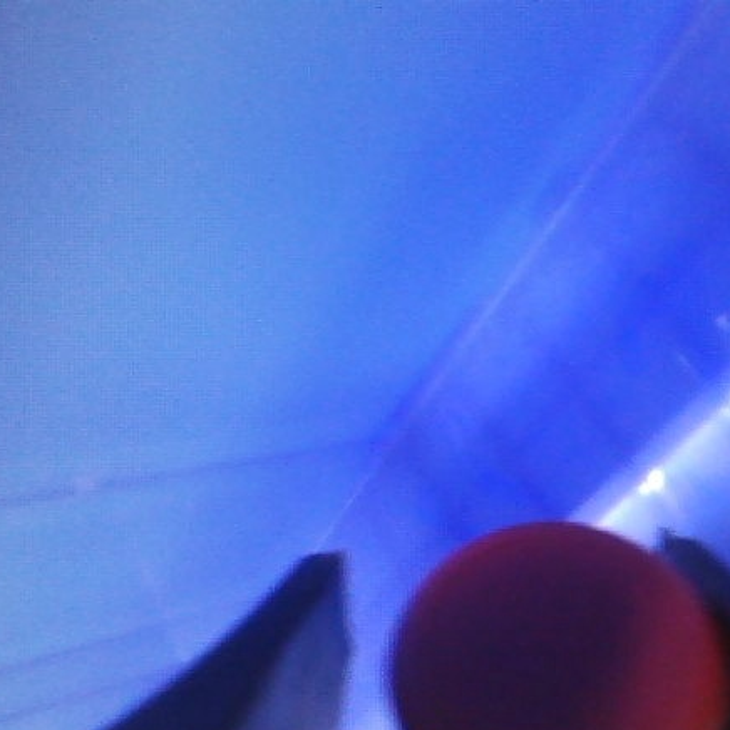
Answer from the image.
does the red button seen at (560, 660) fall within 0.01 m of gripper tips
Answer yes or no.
No.
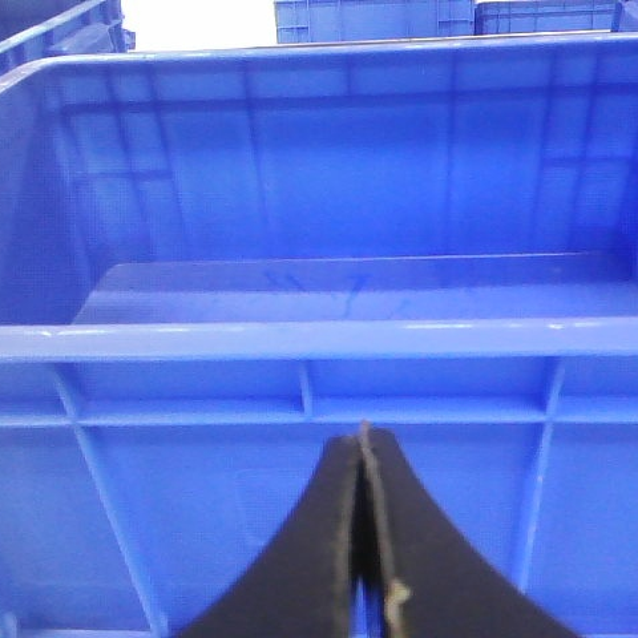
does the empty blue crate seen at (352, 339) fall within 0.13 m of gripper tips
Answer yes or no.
Yes.
